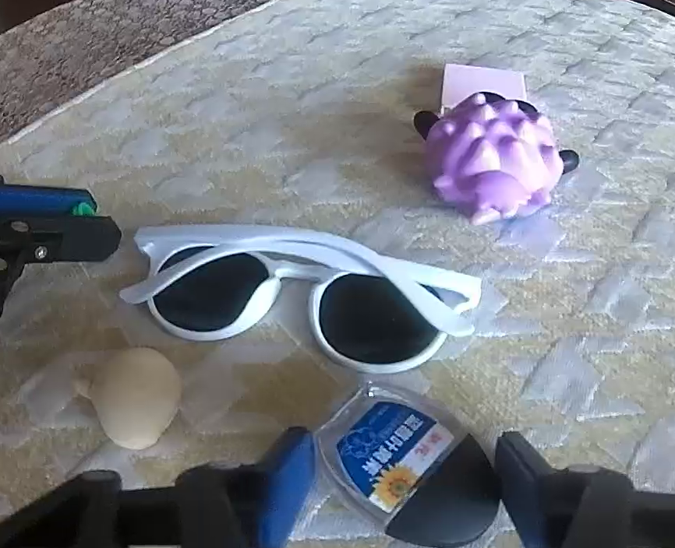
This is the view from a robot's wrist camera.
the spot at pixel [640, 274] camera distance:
0.204 m
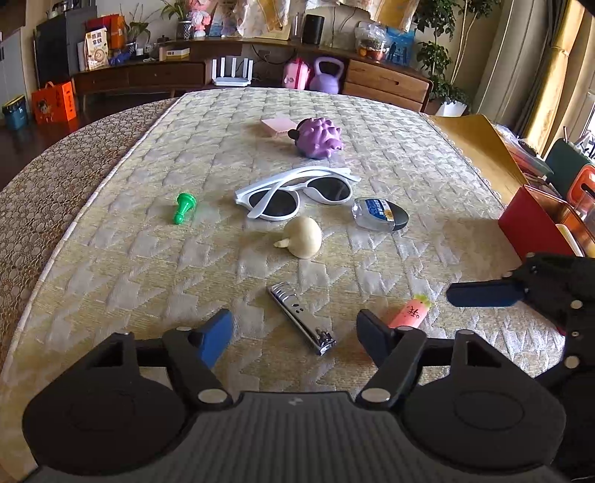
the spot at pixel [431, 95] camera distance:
1.349 m
